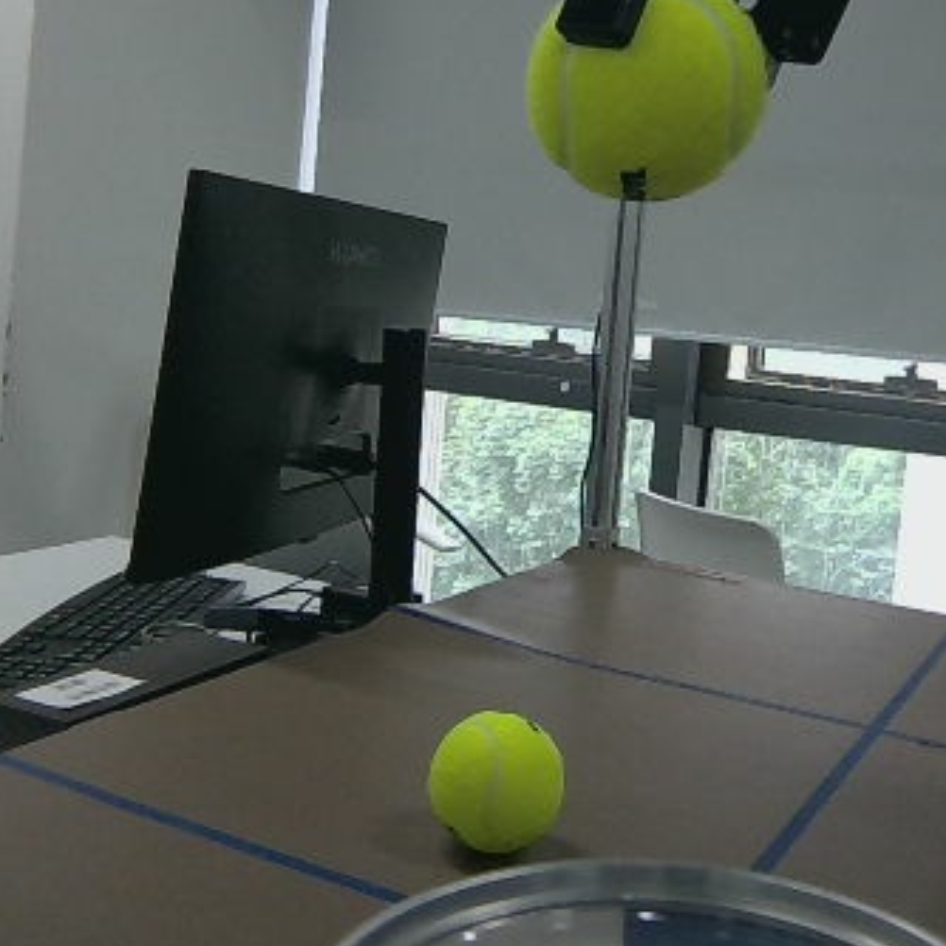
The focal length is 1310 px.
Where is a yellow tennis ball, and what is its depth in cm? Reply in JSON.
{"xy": [494, 774], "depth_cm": 64.0}
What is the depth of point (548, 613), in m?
1.125
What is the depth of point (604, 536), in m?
1.402
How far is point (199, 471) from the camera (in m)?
1.028
